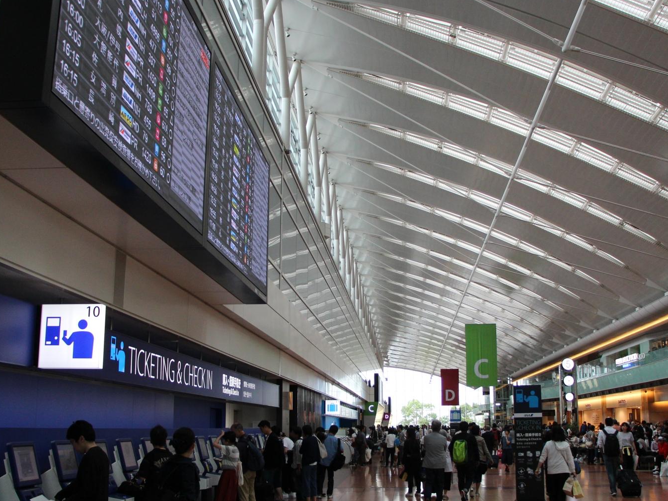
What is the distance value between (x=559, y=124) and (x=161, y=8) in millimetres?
14341

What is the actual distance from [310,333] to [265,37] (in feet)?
31.2

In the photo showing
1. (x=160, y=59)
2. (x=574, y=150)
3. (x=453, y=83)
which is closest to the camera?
(x=160, y=59)

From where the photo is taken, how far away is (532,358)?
60.3m

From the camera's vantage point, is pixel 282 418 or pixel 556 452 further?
pixel 282 418

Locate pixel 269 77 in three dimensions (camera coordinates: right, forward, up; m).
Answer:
(-1.66, 18.58, 4.51)

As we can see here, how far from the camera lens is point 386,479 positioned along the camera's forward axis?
20492mm

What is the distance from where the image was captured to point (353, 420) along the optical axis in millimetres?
44516

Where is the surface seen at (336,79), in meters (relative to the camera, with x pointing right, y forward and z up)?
(0.08, 20.69, 5.01)

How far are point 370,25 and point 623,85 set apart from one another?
6.05 metres

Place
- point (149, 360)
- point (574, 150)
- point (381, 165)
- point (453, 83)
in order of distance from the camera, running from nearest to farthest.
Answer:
1. point (149, 360)
2. point (453, 83)
3. point (574, 150)
4. point (381, 165)

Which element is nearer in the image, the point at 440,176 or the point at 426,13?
the point at 426,13

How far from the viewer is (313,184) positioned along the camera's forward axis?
2563cm

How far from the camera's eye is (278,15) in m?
17.7

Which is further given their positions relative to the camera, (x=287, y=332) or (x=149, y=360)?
(x=287, y=332)

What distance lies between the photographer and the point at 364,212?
34044 millimetres

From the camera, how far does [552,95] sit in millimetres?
17699

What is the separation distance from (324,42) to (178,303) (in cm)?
1110

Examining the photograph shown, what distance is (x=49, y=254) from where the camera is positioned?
6.19 metres

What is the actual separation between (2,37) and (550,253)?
93.8 feet

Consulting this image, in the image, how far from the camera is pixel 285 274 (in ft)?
56.8

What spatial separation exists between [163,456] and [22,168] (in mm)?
2620

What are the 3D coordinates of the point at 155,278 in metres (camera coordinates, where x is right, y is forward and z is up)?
(-2.20, 8.77, -0.35)
